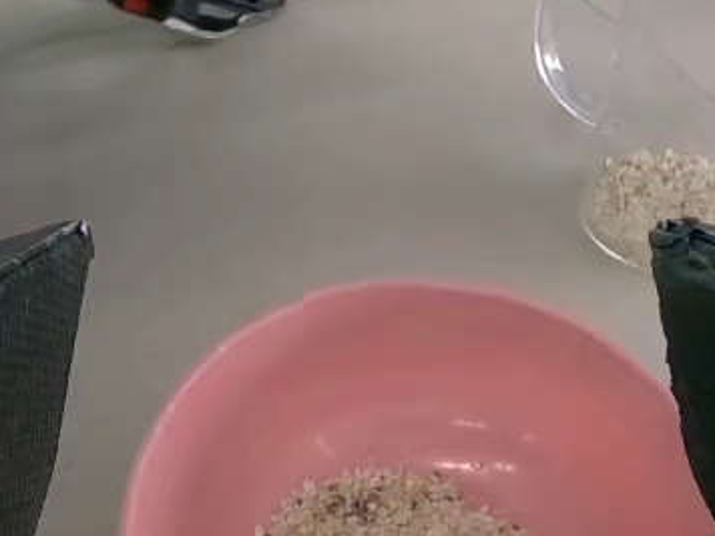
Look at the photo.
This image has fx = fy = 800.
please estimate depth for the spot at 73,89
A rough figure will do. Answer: 38 centimeters
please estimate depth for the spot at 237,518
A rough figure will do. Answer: 20 centimeters
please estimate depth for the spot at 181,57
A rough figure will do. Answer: 40 centimeters
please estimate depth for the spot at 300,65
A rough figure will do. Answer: 39 centimeters
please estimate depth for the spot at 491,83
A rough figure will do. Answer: 38 centimeters
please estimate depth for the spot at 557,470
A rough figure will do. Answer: 21 centimeters
